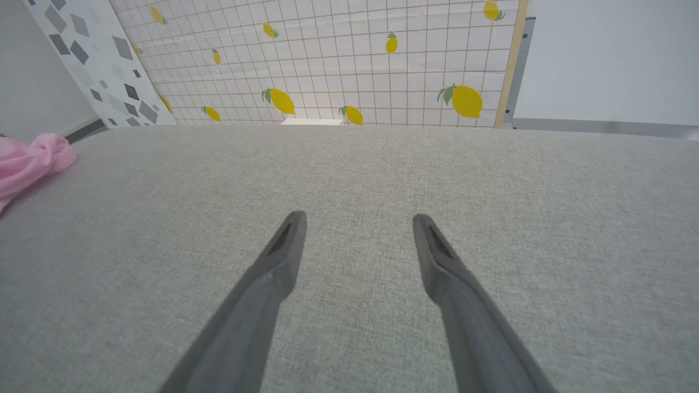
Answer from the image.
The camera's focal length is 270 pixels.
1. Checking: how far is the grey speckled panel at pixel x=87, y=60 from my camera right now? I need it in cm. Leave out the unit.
106.7
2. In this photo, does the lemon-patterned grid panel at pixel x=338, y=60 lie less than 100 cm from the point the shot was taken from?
yes
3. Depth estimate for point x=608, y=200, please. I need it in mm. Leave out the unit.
185
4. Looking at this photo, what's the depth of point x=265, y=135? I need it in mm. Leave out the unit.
346
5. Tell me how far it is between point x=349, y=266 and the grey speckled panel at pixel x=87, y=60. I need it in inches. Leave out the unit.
60.4
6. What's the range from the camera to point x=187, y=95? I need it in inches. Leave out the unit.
40.4
